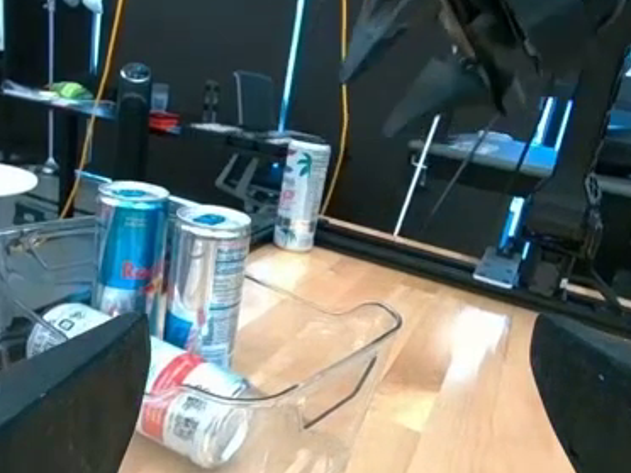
The camera depth at the white-and-teal can at (304, 189) is 75cm.
Seen from the camera, point (185, 160) lies at a depth of 302cm.
The z-distance from the camera to point (304, 470) is 36cm.
From the camera, point (368, 406) is more distant than point (355, 33) by 9cm.
The depth gap between point (619, 27) and the farther point (143, 78) is 163cm.
Point (333, 55) lies at roughly 278cm from the camera.
